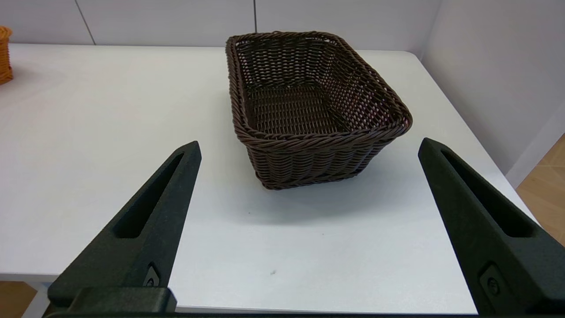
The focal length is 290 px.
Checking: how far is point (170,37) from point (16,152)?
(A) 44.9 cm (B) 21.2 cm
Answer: A
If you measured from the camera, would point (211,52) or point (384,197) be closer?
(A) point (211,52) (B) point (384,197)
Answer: B
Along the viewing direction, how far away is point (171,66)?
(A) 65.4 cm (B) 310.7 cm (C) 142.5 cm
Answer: A
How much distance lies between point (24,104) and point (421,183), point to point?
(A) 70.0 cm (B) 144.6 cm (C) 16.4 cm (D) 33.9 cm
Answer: A
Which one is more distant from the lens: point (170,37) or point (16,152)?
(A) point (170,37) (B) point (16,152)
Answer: A
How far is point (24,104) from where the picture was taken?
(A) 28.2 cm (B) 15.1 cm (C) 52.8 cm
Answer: C
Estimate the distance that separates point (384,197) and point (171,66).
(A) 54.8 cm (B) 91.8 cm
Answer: A
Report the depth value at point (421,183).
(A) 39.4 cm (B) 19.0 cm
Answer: A
